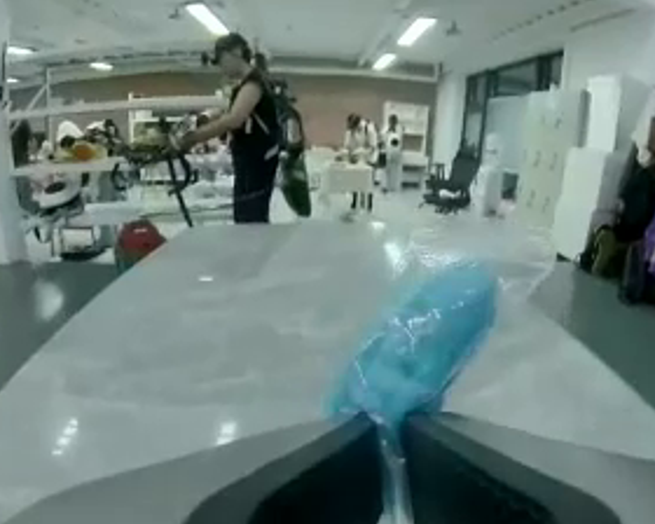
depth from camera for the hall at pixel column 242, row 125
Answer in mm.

1756 mm

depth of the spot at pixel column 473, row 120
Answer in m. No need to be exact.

4.84 m

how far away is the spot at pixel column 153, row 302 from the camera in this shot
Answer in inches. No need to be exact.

20 in

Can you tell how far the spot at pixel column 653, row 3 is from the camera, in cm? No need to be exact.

168 cm

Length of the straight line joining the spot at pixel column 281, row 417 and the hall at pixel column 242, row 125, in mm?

1721 mm

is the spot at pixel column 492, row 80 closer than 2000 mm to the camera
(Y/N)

N

